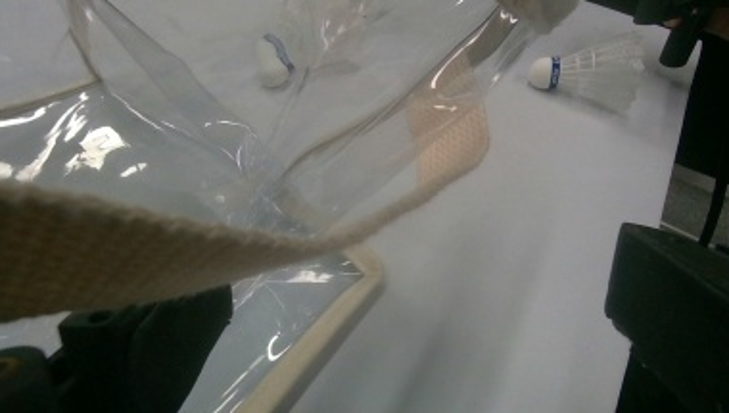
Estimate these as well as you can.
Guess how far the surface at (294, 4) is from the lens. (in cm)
40.6 centimeters
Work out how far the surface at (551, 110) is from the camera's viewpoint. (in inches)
13.1 inches
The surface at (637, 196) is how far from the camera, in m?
0.270 meters
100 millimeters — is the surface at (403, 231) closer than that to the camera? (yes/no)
no
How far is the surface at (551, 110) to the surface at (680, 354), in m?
0.302 meters
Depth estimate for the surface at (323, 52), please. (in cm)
35.0 centimeters
